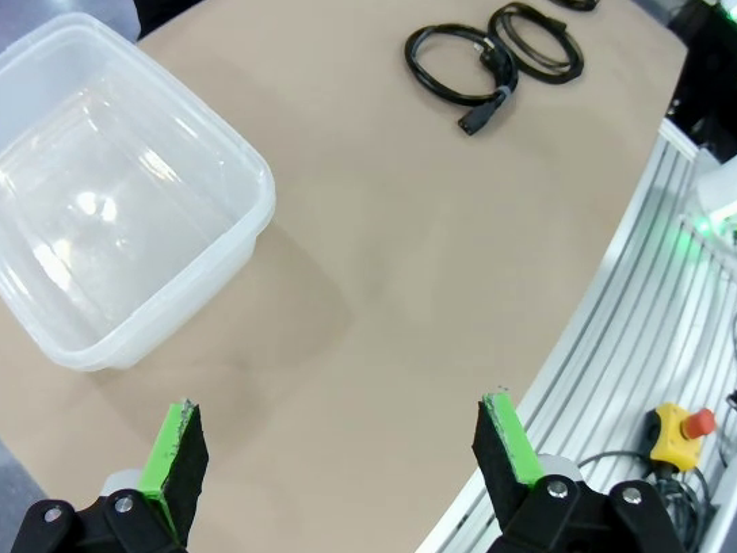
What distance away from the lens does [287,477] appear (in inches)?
14.94

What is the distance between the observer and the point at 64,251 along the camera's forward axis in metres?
0.404

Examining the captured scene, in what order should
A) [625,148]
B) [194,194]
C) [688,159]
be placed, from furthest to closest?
[688,159] → [625,148] → [194,194]

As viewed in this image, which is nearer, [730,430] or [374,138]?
[374,138]

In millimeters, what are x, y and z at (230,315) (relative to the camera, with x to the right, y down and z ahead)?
(-121, 34, 421)

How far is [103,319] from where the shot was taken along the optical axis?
15.43 inches

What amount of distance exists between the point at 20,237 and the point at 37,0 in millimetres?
2145

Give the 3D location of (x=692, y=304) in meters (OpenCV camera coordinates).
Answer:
(0.557, 0.044, 0.714)

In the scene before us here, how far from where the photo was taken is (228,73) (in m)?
0.522

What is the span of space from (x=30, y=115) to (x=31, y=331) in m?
0.294

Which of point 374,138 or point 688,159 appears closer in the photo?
point 374,138

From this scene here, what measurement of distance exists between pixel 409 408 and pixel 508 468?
321 mm

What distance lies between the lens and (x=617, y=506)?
3.46 inches

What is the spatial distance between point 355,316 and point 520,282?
17.7 cm

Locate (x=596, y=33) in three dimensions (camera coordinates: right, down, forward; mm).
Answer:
(393, -414, 705)

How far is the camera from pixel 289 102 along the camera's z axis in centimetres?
52.0

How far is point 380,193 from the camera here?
19.52 inches

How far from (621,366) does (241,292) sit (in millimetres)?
541

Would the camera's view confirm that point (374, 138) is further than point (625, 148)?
No

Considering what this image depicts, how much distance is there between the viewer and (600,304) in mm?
675

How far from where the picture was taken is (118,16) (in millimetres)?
1677

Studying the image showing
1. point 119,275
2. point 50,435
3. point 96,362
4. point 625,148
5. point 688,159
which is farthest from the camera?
point 688,159

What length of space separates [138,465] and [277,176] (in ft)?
0.994
